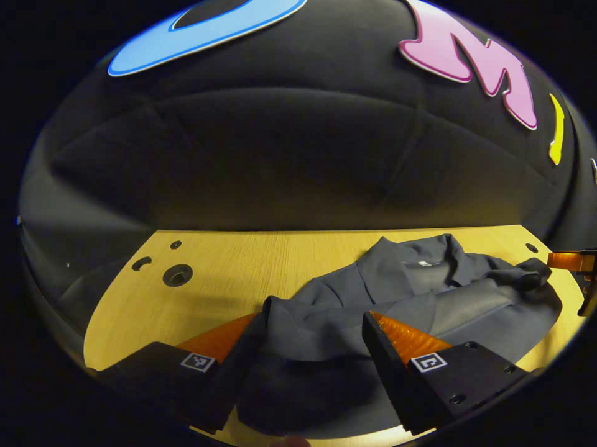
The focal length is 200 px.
In this image, the depth of the table located at (215, 292) is roughly 245 millimetres.
The segment joining pixel (408, 238) and the table located at (215, 292) has a length of 348 millimetres.
The z-distance from the camera to pixel (462, 316) is 160 millimetres.
The 3D distance between the grey collared garment located at (414, 292) and pixel (249, 185) comes to 283 millimetres.
The distance from pixel (474, 207) to pixel (395, 303) is 306 millimetres.
Of pixel (249, 185) and pixel (298, 123), the one in front from the camera's view is pixel (298, 123).
As the crow flies, pixel (462, 316) to pixel (171, 223) is 511 millimetres.
The grey collared garment located at (414, 292) has a depth from the camera of 219 millimetres.
